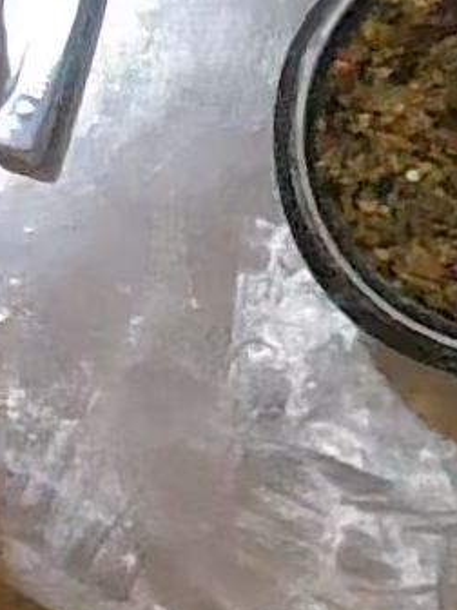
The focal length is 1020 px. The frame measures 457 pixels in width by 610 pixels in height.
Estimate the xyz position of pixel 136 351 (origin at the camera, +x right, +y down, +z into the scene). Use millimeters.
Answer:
(-45, 23, 507)

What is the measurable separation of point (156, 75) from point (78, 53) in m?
0.04

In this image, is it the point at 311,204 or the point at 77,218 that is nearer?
the point at 311,204

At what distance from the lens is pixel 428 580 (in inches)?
19.95

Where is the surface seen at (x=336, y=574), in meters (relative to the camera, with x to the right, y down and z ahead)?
(0.050, 0.127, 0.507)

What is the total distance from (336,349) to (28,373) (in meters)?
0.15

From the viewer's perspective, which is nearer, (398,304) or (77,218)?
(398,304)

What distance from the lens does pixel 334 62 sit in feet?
1.39

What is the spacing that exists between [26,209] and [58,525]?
15.6 centimetres

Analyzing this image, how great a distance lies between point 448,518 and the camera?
50.7 cm

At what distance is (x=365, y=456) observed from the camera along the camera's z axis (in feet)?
1.66

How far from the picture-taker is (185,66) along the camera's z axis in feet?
1.67

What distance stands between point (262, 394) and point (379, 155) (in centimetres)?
14.5

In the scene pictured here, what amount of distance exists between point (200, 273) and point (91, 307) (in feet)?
0.19

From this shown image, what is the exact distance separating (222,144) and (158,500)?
0.580ft

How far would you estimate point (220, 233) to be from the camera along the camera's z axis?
0.51 metres

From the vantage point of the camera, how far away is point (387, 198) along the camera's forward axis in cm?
42.1

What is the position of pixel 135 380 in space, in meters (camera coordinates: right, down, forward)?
(-0.046, 0.037, 0.507)

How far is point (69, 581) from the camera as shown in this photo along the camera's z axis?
510 mm

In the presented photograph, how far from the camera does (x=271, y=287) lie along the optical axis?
1.667ft

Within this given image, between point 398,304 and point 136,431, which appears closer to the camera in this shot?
point 398,304
